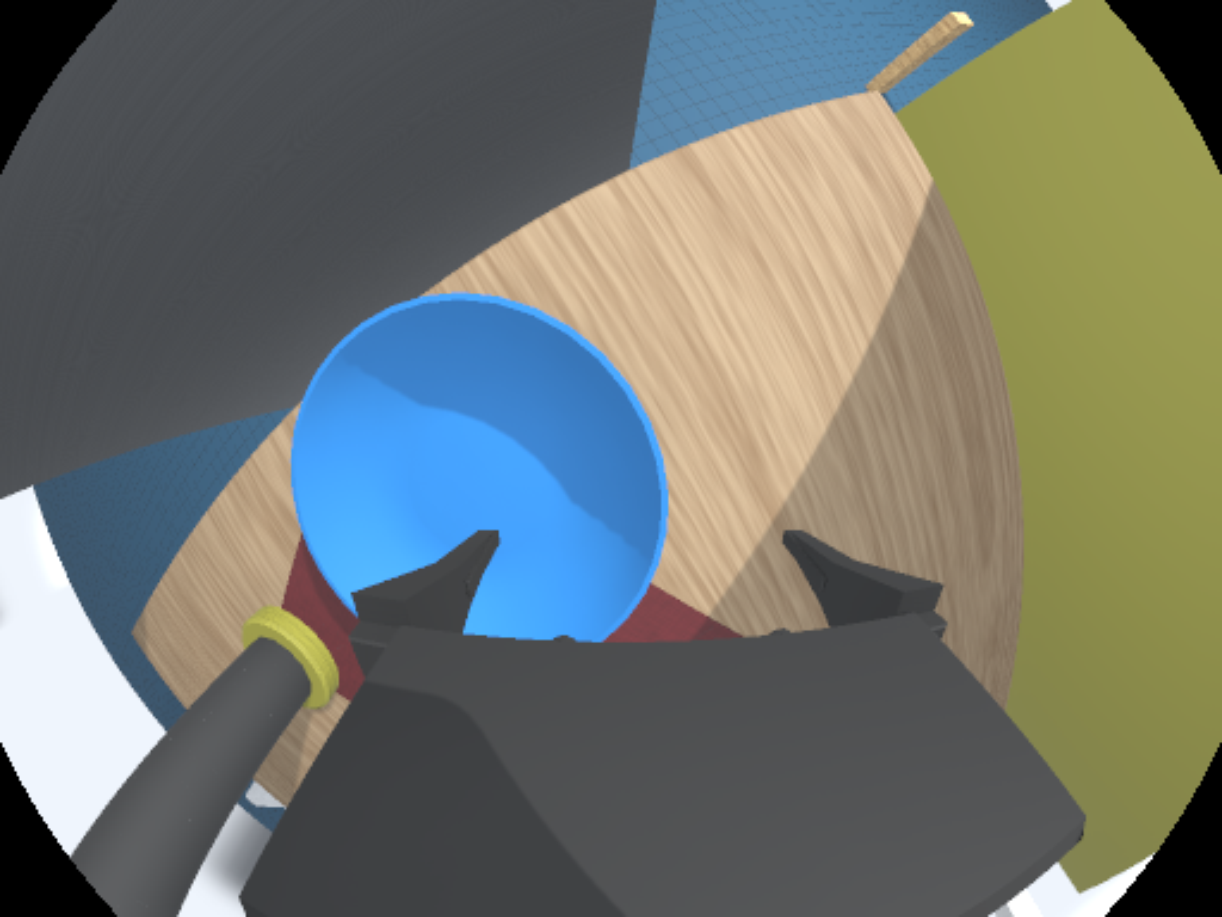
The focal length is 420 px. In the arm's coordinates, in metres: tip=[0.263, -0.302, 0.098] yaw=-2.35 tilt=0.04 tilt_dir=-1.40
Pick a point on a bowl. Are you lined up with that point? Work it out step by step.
Bowl: at (483, 452)
Spot straight below the gripper: (630, 478)
Error right in the image ≈ -0.072 m
Error up in the image ≈ 0.008 m
Image right, in the arm's axes = (cos(yaw), sin(yaw)) = (cos(-2.35), sin(-2.35)) = (-0.703, -0.711)
Image up, in the arm's axes = (-sin(yaw), cos(yaw)) = (0.711, -0.703)
Move = error right × image right + error up × image up = -0.072 × (-0.703, -0.711) + 0.008 × (0.711, -0.703) = (0.056, 0.046) m
Goal = tip + move = (0.263, -0.302) + (0.056, 0.046) = (0.319, -0.256) m
Length of the move = √(0.056² + 0.046²) = 0.072 m
Lined up (within 0.02 m)? 0.072 ≥ 0.02, so no
